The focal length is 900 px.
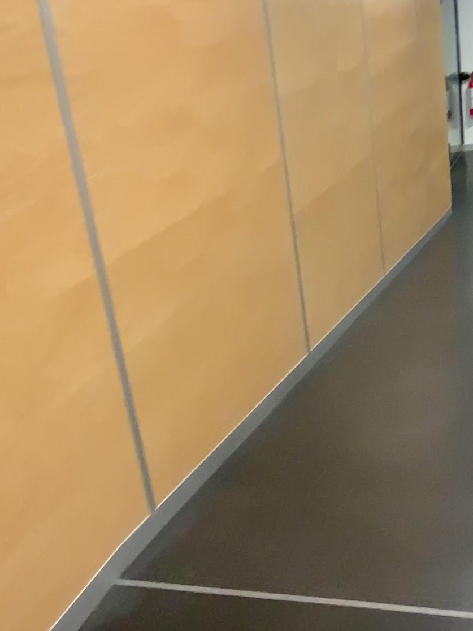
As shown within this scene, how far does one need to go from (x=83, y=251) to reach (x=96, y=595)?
91 cm

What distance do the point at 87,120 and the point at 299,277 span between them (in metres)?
1.83

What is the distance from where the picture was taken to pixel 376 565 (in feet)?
7.82

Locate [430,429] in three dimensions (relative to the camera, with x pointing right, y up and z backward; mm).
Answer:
(711, -417, -3242)

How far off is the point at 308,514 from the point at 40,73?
57.4 inches

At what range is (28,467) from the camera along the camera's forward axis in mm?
2148

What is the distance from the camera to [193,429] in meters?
3.02

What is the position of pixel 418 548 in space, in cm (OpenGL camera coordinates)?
(50, -64, -244)

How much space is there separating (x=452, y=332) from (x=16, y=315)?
2.76 meters

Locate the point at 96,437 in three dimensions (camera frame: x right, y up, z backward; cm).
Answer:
(-38, -33, -244)

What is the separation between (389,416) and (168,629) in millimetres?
1442

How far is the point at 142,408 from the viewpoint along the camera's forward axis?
2690 millimetres

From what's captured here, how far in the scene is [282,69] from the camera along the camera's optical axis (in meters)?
3.94

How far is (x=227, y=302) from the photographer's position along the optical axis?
332cm

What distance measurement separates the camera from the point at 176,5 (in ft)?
9.66

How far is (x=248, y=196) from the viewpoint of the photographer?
352 cm

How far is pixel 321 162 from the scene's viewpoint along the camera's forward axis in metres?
4.41
